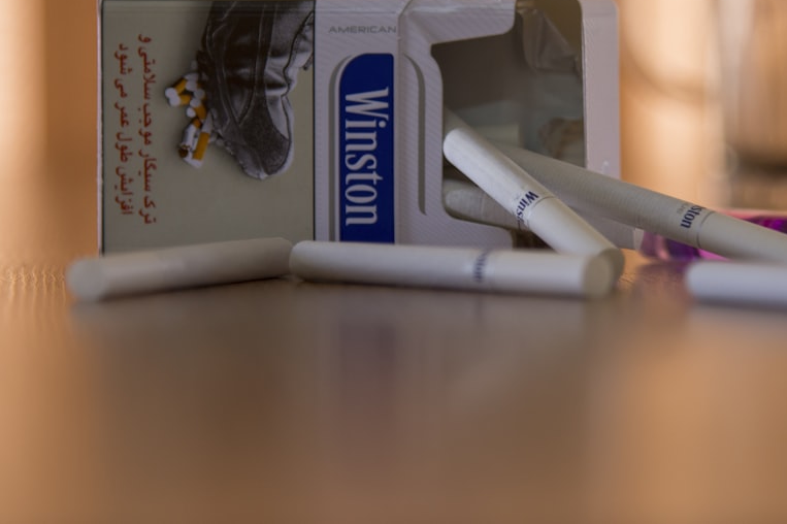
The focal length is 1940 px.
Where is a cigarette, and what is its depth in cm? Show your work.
Location: (454, 266)
Endpoints: (290, 260), (612, 275)
Span in the image = √((612 − 290)² + (275 − 260)²) = 322 px
Actual span ≈ 5.1 cm
Depth = focal length × actual span / span in the image = 1940 × 5.1 / 322 = 30.7 cm
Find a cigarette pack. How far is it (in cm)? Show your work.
Location: (333, 107)
Endpoints: (98, 136), (618, 74)
Span in the image = √((618 − 98)² + (136 − 74)²) = 524 px
Actual span ≈ 9.1 cm
Depth = focal length × actual span / span in the image = 1940 × 9.1 / 524 = 33.7 cm
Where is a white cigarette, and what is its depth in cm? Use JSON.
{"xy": [664, 215], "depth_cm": 32.6}
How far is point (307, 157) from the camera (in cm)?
33.7
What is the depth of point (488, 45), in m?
0.35
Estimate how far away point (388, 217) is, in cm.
33.7
